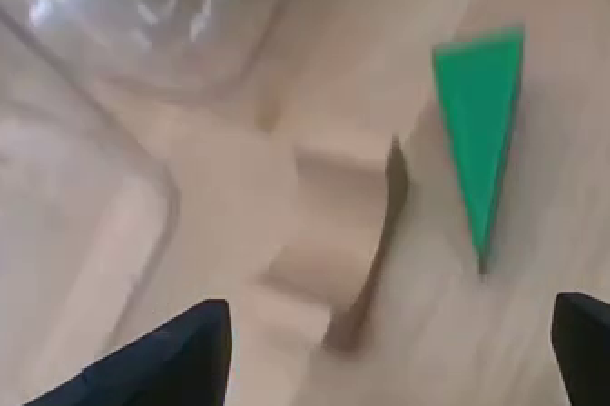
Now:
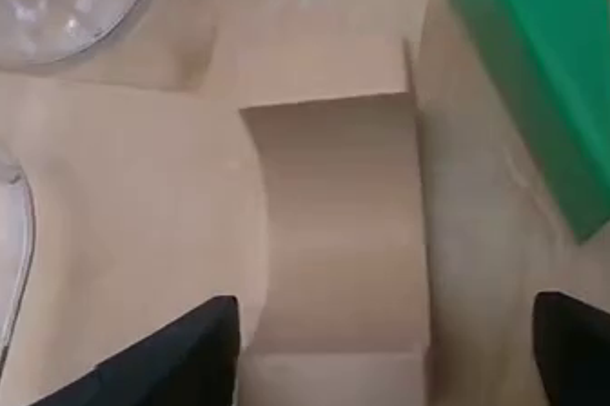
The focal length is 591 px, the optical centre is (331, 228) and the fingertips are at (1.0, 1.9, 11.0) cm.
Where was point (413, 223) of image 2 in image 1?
[373, 242]
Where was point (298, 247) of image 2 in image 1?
[303, 242]
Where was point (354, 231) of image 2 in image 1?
[336, 240]
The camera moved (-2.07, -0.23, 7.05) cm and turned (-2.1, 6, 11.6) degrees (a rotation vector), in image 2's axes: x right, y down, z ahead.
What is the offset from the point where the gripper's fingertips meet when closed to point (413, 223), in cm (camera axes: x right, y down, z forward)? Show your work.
Same point in image 1: (373, 242)
Lens distortion: small
With the camera's turn undone = (373, 242) rotated by (2.1, -6, -11.6) degrees = (311, 218)
Disparity in x = 311 - 413 = -102 px
Pixels from centre = 311 - 331 = -20 px
Depth = (focal length * move right - pixels from centre * move ahead) / disparity = (591 * (-2.07) - (-20) * 7.05) / (-102) = (-1223.37 - (-141)) / (-102) = -1082.37 / (-102) = 10.6 cm
Right of the camera = (x - centre x) * depth / focal length = (413 - 331) * 10.6 / 591 = 1.5 cm
Down from the camera = (y - centre y) * depth / focal length = (223 - 228) * 10.6 / 591 = -0.1 cm
From the fingertips = (right, down, depth) - fingertips = (1.5, -0.1, 10.6) - (1.0, 1.9, 11.0) = (0.5, -2.0, -0.4) cm
If I closed now, would that point be between the fingertips? no
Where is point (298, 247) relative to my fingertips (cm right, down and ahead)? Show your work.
Same point in image 1: (303, 242)
Lens distortion: small
With the camera's turn undone = (303, 242) rotated by (2.1, -6, -11.6) degrees = (242, 232)
Disparity in x = 242 - 298 = -56 px
Pixels from centre = 242 - 331 = -89 px
Depth = (focal length * move right - pixels from centre * move ahead) / disparity = (591 * (-2.07) - (-89) * 7.05) / (-56) = (-1223.37 - (-627.45)) / (-56) = -595.92 / (-56) = 10.6 cm
Right of the camera = (x - centre x) * depth / focal length = (298 - 331) * 10.6 / 591 = -0.6 cm
Down from the camera = (y - centre y) * depth / focal length = (247 - 228) * 10.6 / 591 = 0.3 cm
From the fingertips = (right, down, depth) - fingertips = (-0.6, 0.3, 10.6) - (1.0, 1.9, 11.0) = (-1.6, -1.6, -0.4) cm
If I closed now, would that point be between the fingertips? maybe
